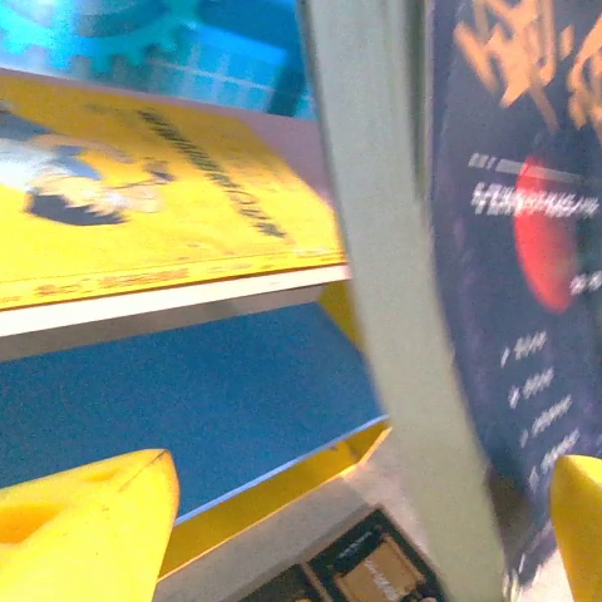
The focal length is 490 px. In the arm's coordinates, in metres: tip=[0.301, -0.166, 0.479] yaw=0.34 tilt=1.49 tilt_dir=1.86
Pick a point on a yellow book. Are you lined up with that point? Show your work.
Yellow book: pixel (117, 201)
Spot straight below the gripper: (361, 479)
Offset right in the picture ≈ -0.097 m
Offset up in the picture ≈ 0.140 m
Picture right, in the arm's axes = (cos(yaw), sin(yaw)) = (cos(0.34), sin(0.34)) = (0.943, 0.333)
Picture up, in the arm's axes = (-sin(yaw), cos(yaw)) = (-0.333, 0.943)
Move = offset right × picture right + offset up × picture up = -0.097 × (0.943, 0.333) + 0.140 × (-0.333, 0.943) = (-0.138, 0.100) m
Target = tip + move = (0.301, -0.166) + (-0.138, 0.100) = (0.163, -0.066) m
Distance to move = √((-0.138)² + 0.100²) = 0.170 m
Lined up (within 0.02 m)? 0.170 ≥ 0.02, so no
